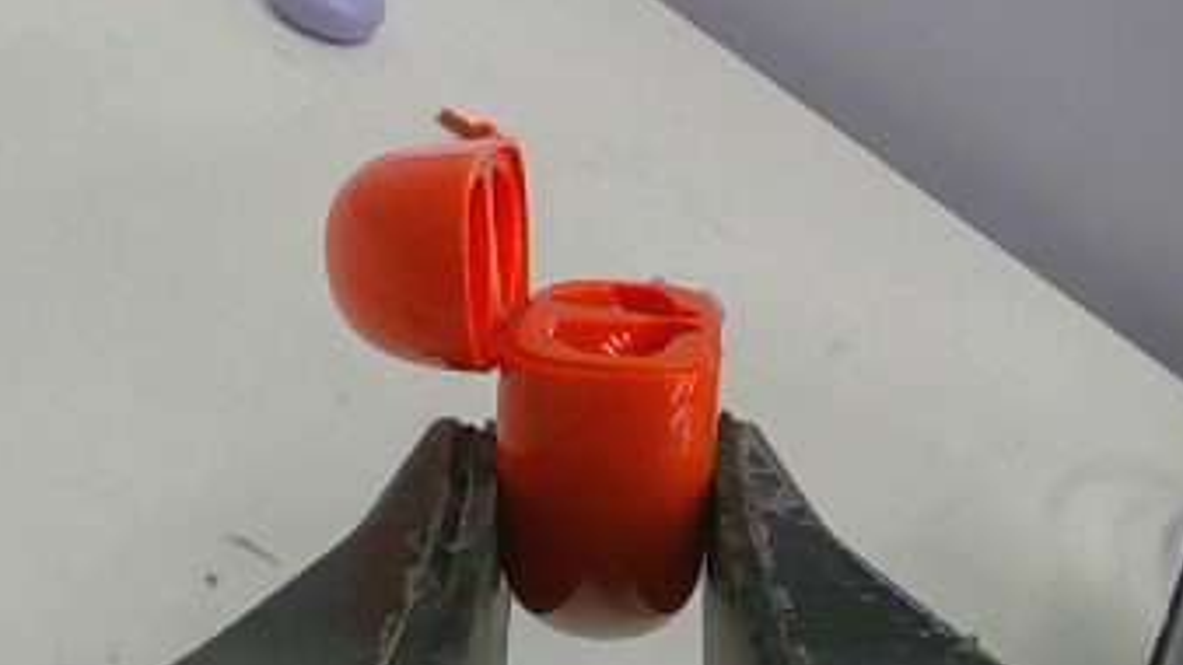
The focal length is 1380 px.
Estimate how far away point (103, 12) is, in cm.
53.7
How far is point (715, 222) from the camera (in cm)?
62.2
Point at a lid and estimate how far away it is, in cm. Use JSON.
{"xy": [435, 222], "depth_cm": 12.1}
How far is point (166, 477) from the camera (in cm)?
37.4
